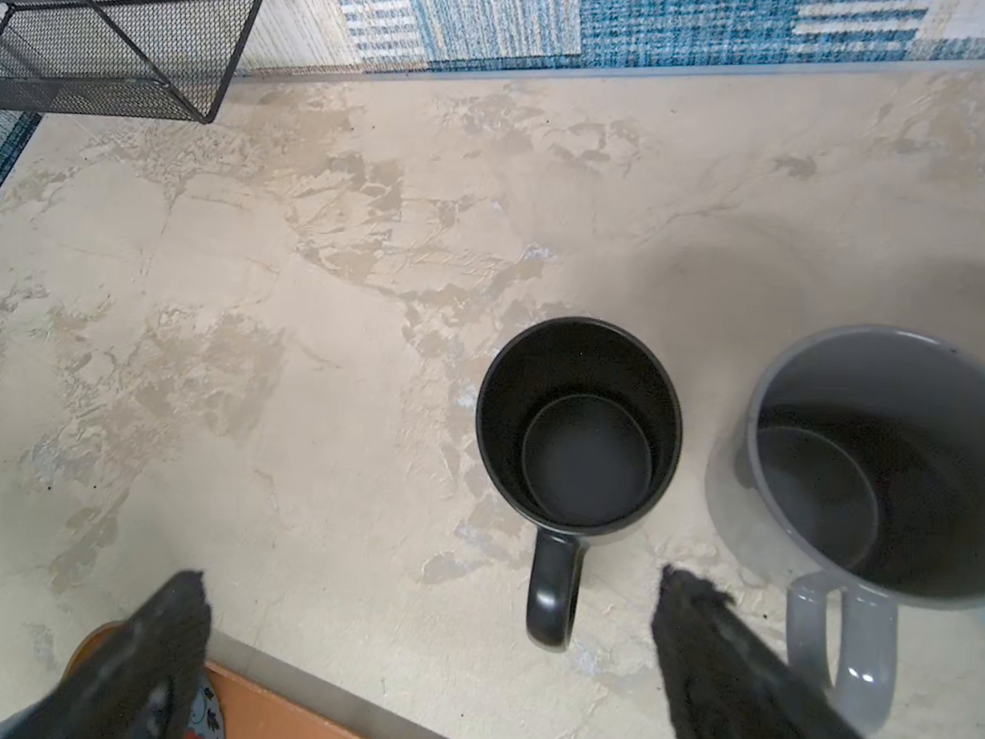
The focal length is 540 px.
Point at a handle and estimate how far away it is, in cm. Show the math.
Location: (561, 550)
Opposite edges: (543, 645), (562, 534)
Apparent size = sqrt((562 - 543)^2 + (645 - 534)^2) = 113 px
Actual size ≈ 4.2 cm
Distance = focal length * actual size / apparent size = 540 * 4.2 / 113 = 20.1 cm
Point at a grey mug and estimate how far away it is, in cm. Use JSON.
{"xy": [886, 482], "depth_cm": 24.5}
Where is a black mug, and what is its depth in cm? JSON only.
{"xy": [577, 396], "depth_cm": 31.1}
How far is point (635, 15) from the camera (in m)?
0.389
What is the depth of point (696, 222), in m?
0.334
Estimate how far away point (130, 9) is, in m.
0.483
